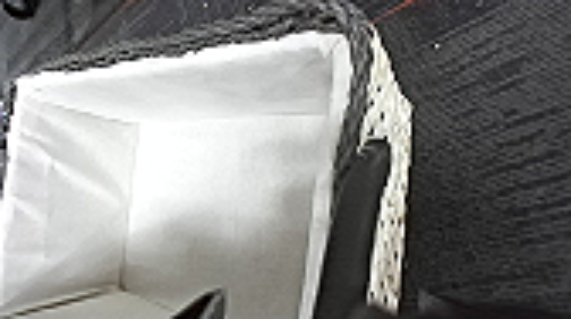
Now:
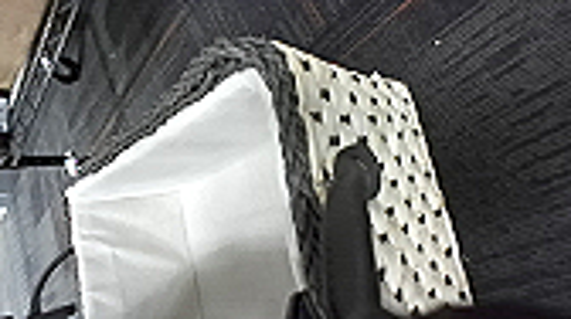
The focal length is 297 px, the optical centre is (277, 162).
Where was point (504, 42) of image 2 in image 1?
[505, 58]
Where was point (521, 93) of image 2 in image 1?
[514, 114]
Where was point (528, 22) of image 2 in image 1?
[533, 41]
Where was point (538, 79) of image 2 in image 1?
[534, 102]
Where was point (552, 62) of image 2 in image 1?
[551, 87]
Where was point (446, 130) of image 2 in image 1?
[429, 140]
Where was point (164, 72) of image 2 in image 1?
[131, 28]
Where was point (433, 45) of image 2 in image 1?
[432, 48]
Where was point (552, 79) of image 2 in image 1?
[547, 105]
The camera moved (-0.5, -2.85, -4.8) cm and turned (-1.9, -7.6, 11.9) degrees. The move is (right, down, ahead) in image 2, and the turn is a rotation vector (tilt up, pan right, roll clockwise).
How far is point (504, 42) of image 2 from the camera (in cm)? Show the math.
Same point in image 1: (505, 58)
Lens distortion: small
Corrected for the turn = (505, 58) rotated by (1.9, 7.6, -11.9) degrees = (547, -22)
Shift in y = -22 - 42 = -64 px
Pixels from centre = -22 - 162 = -184 px
Depth = (focal length × move down - pixels from centre × move ahead) / shift = (297 × (-2.85) - (-184) × (-4.8)) / (-64) = (-846.45 - 883.2) / (-64) = -1729.65 / (-64) = 27.0 cm
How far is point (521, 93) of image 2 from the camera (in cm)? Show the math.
Same point in image 1: (514, 114)
Lens distortion: small
Corrected for the turn = (514, 114) rotated by (1.9, 7.6, -11.9) degrees = (570, 38)
Shift in y = 38 - 93 = -55 px
Pixels from centre = 38 - 162 = -124 px
Depth = (focal length × move down - pixels from centre × move ahead) / shift = (297 × (-2.85) - (-124) × (-4.8)) / (-55) = (-846.45 - 595.2) / (-55) = -1441.65 / (-55) = 26.2 cm
